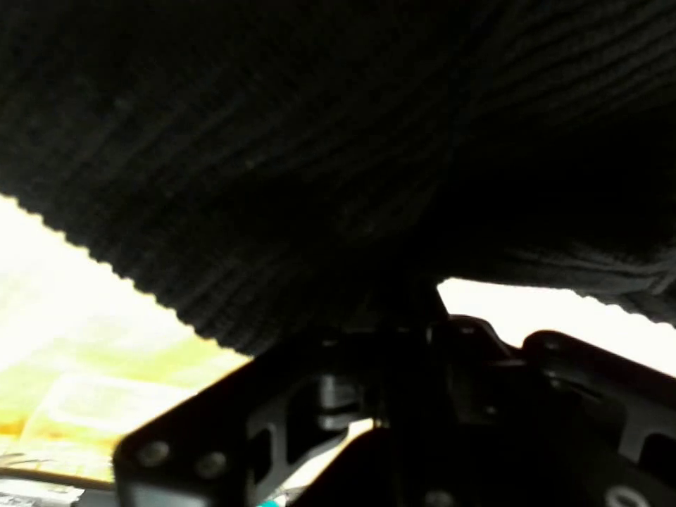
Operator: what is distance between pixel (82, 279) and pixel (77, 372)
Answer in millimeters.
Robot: 127
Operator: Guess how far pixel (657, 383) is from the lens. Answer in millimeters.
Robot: 109
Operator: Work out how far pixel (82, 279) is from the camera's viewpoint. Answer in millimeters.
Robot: 260
